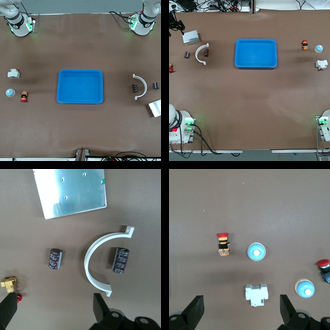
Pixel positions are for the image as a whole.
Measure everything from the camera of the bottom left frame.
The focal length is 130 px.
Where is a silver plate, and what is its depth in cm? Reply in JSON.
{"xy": [70, 191], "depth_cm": 25.4}
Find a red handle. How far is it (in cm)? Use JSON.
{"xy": [19, 297], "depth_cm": 37.9}
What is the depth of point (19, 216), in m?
0.312
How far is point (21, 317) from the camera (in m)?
0.434
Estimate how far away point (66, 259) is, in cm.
35.3
